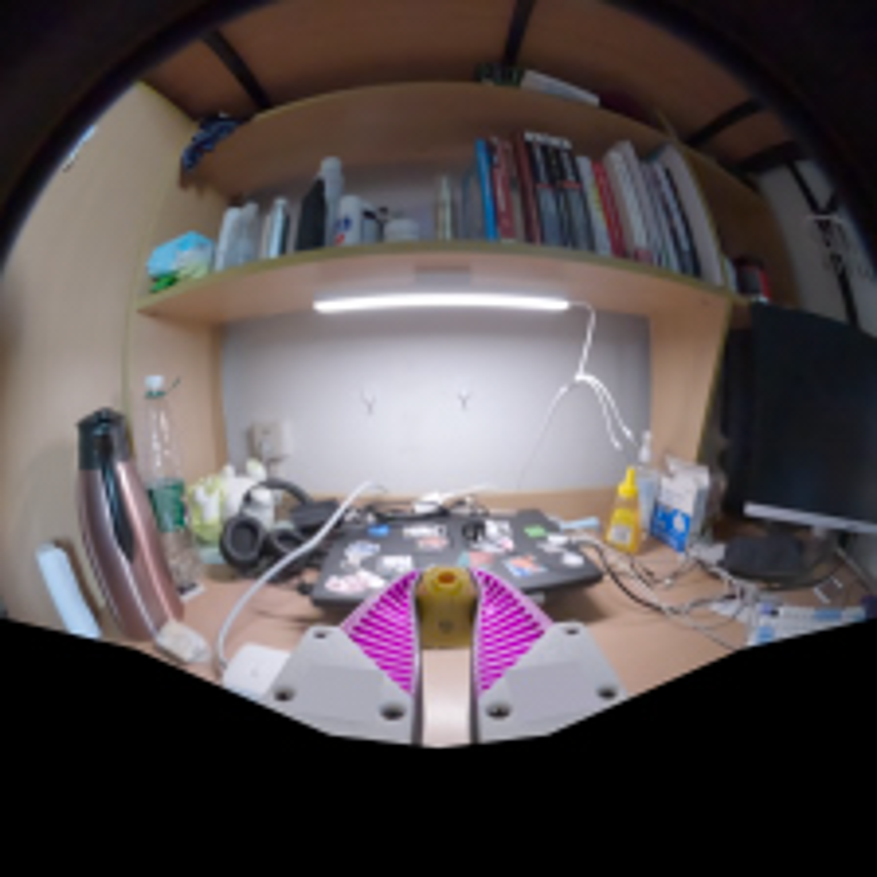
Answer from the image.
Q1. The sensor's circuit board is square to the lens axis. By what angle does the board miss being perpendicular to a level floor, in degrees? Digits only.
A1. 9

